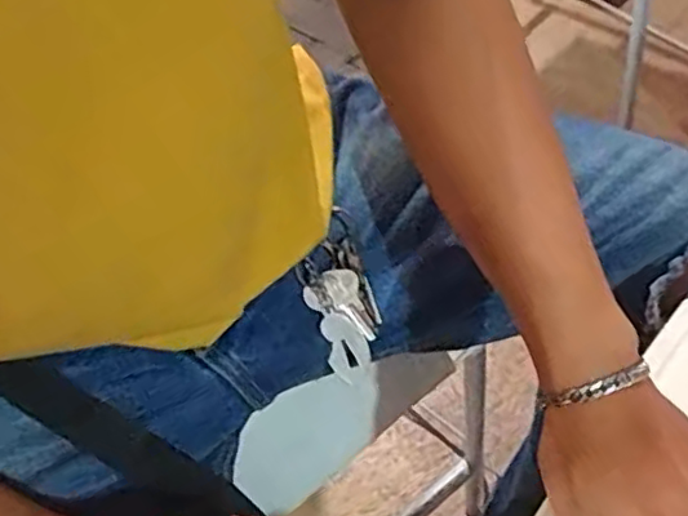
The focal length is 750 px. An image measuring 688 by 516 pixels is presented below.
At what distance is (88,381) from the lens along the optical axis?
40.2 cm

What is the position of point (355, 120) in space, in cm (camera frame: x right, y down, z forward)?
(1.0, -8.2, 48.1)

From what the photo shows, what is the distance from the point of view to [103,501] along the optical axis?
1.304 feet

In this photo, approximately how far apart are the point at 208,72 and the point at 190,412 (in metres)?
0.202

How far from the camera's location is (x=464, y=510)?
86.9cm

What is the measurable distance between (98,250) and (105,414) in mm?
117

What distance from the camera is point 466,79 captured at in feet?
1.187

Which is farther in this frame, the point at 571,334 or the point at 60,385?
the point at 60,385

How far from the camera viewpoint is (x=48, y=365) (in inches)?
15.57

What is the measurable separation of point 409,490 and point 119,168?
70.1 cm

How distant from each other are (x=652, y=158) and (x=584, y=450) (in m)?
0.262

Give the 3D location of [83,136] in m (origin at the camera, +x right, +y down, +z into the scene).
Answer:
(-0.089, -0.040, 0.283)

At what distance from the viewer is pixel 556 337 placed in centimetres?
34.8

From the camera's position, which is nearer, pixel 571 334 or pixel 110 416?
pixel 571 334

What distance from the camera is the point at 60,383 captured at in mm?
397

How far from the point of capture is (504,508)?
691 millimetres

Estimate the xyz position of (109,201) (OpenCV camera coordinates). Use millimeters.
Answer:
(-90, -20, 312)

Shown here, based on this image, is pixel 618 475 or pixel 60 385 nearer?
pixel 618 475

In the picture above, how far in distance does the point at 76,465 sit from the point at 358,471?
56.9 centimetres

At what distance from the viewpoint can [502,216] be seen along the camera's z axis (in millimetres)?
361

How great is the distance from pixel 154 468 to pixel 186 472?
0.059ft
